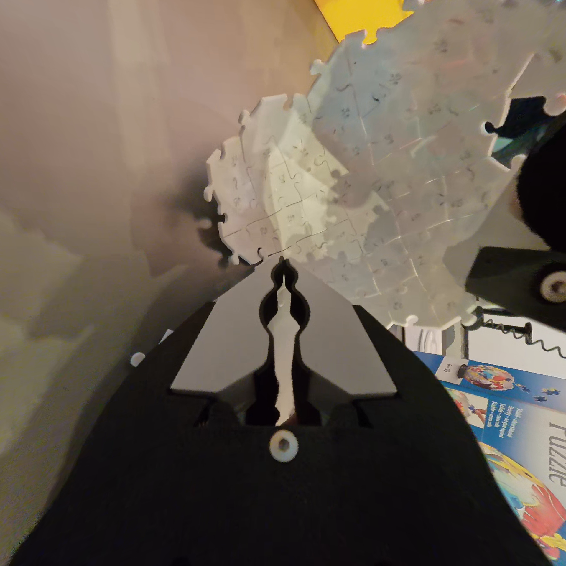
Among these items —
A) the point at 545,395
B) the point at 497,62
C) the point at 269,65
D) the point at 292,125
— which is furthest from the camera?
the point at 545,395

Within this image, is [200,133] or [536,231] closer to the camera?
[536,231]

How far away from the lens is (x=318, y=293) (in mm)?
102

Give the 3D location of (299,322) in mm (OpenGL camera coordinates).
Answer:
(7, -18, -108)

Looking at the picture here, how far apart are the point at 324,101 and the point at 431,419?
0.135 meters

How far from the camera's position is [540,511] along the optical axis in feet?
0.639

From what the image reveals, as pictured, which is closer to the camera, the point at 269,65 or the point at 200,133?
the point at 200,133

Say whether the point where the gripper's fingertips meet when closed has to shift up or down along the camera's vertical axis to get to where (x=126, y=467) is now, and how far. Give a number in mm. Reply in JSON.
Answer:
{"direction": "down", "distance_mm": 51}

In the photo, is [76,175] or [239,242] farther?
[239,242]

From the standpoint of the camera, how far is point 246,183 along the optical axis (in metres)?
0.122

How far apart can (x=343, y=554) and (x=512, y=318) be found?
2.289 metres

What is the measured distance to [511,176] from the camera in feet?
0.297

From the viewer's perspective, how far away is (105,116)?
3.76 inches

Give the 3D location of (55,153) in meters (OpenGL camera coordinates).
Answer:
(-0.082, 0.047, -0.085)

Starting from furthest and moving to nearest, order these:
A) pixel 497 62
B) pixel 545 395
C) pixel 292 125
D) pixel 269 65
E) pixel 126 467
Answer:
pixel 545 395
pixel 269 65
pixel 292 125
pixel 497 62
pixel 126 467

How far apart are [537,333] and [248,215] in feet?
7.702

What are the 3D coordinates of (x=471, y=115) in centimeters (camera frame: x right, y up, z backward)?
(7.5, 6.7, -9.4)

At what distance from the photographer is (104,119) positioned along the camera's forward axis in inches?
3.75

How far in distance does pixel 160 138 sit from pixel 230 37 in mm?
81

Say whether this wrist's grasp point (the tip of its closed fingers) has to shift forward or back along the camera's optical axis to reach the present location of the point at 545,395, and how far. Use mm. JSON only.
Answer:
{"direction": "forward", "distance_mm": 37}

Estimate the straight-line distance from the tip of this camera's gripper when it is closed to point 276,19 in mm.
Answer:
160

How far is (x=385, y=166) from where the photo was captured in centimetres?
12.6

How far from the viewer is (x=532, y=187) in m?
0.065

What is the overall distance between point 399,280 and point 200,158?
131 mm

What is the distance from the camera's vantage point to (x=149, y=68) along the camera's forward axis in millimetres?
106

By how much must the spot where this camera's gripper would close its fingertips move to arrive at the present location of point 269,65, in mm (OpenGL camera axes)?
(-9, 126, -1)

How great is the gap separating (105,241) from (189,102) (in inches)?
3.18
